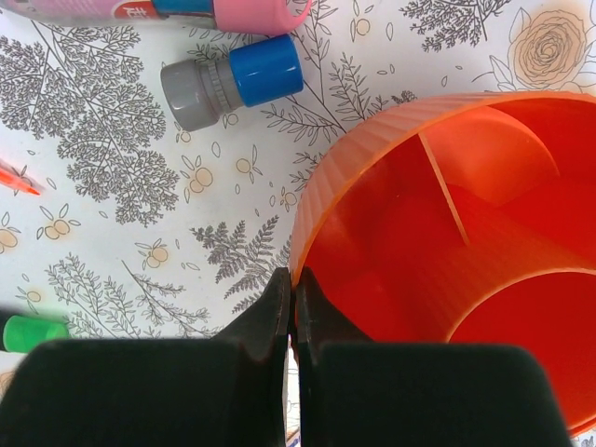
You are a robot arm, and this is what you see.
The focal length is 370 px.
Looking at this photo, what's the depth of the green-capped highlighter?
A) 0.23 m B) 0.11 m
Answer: A) 0.23 m
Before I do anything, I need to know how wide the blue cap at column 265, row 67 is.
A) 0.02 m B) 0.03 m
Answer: B) 0.03 m
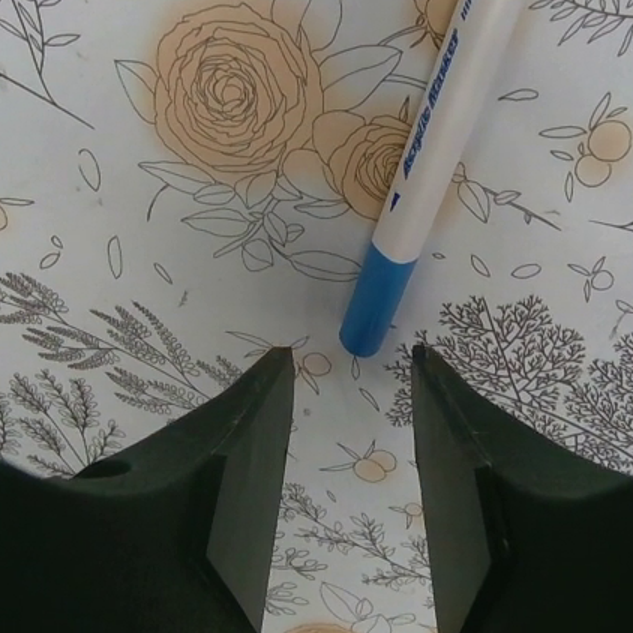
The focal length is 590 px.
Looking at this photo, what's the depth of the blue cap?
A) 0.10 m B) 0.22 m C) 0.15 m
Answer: C) 0.15 m
